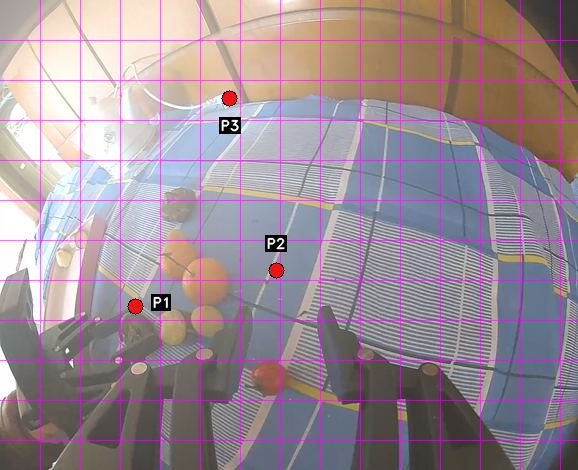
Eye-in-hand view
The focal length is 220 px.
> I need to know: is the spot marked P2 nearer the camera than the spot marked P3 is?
yes
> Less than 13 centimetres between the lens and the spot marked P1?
no
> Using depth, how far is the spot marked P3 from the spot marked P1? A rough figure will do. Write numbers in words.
forty centimetres
